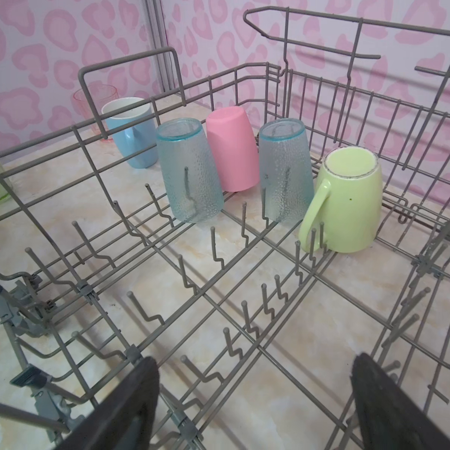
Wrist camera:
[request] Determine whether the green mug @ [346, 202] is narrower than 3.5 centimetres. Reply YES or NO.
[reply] NO.
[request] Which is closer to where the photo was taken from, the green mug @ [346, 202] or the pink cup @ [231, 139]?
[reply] The green mug is the nearer one.
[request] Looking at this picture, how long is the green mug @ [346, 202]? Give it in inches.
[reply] Looks like 4.7 inches.
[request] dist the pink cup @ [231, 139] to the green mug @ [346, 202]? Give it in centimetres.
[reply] Looks like 18.6 centimetres.
